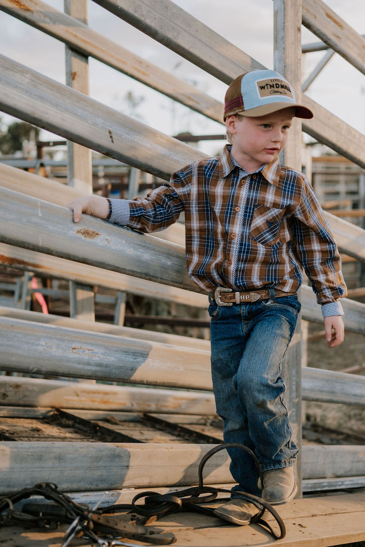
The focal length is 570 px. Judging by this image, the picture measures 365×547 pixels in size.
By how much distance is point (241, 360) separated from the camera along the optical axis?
5.89 ft

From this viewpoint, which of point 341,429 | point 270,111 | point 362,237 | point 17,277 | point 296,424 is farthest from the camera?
point 17,277

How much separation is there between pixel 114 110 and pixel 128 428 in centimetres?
160

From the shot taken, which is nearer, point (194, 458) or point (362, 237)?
point (194, 458)

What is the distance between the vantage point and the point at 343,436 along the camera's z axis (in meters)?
3.60

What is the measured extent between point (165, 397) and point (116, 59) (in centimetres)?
177

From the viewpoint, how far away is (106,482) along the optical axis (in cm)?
182

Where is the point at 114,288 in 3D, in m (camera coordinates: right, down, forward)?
(-0.32, 0.07, 2.66)

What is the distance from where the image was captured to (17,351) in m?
1.64

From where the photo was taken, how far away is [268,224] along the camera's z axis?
1.90m

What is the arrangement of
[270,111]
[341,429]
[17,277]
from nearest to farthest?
[270,111] → [341,429] → [17,277]

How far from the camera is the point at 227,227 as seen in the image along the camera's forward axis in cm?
189

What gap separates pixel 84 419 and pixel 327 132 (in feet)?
5.50

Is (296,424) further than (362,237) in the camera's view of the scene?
No

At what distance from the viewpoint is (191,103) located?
109 inches

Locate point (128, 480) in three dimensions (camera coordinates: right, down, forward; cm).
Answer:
(-18, 68, 186)

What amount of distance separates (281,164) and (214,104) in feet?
2.67

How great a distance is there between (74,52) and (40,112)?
83 centimetres

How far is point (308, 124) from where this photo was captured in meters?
2.30

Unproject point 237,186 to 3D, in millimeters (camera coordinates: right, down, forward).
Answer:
(183, -293, 1911)

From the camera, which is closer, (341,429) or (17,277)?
(341,429)

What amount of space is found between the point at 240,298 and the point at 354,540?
0.83 m

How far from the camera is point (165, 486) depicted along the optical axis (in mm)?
1970
